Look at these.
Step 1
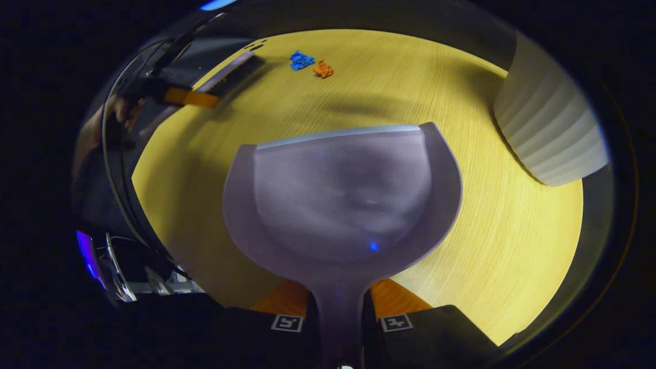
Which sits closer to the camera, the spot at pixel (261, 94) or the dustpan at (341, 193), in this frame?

The dustpan at (341, 193), it seems.

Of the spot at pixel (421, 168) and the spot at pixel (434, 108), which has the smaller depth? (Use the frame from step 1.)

The spot at pixel (421, 168), I think.

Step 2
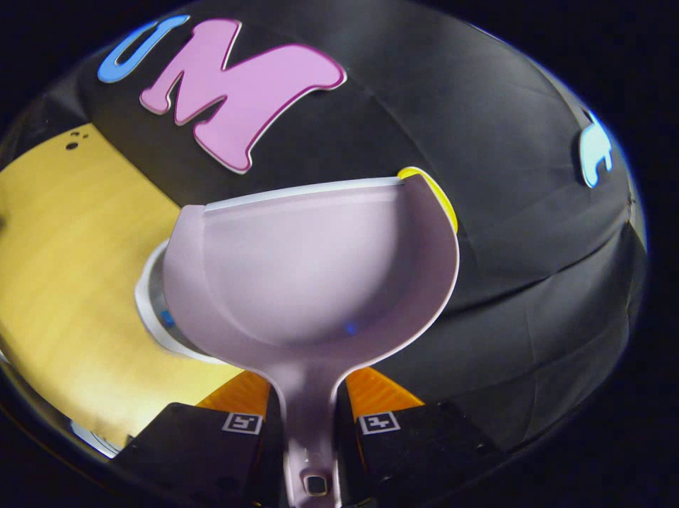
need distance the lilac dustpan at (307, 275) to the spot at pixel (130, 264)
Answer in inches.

I get 17.1 inches.

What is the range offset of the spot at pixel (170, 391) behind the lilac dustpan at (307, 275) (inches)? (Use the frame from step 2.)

The gap is 3.8 inches.

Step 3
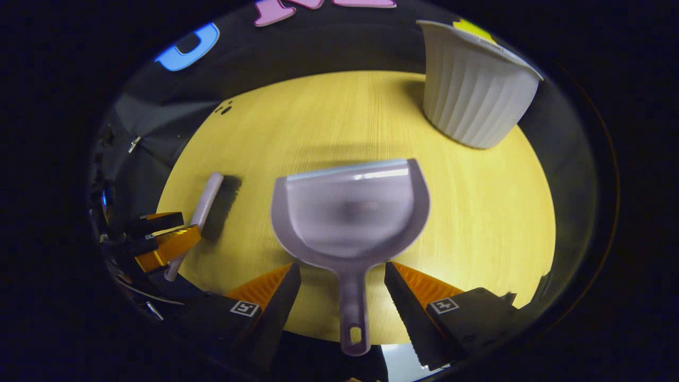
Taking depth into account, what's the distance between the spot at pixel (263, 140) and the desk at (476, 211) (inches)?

Looks like 15.8 inches.

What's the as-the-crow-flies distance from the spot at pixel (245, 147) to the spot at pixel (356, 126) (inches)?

It's about 9.0 inches.

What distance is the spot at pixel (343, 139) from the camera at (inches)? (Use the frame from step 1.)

About 6.4 inches.

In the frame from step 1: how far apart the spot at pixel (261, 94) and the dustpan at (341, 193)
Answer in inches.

approx 9.3 inches

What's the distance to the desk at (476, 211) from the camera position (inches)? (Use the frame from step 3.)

The desk at (476, 211) sits about 7.4 inches away.

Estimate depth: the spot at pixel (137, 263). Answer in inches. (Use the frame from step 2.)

It's roughly 13.1 inches from the lens.

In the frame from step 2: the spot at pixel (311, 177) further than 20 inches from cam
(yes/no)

no

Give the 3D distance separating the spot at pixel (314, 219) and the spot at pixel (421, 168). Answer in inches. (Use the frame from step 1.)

Around 4.5 inches, point to point.

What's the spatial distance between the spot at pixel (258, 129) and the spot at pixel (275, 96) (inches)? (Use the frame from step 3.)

About 6.3 inches, straight-line.

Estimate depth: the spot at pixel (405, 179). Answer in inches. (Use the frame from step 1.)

That's 6.0 inches.

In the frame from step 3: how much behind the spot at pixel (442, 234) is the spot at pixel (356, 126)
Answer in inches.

That's about 3.9 inches.

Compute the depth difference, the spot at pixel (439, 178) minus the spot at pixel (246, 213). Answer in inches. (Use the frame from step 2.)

The gap is 6.4 inches.

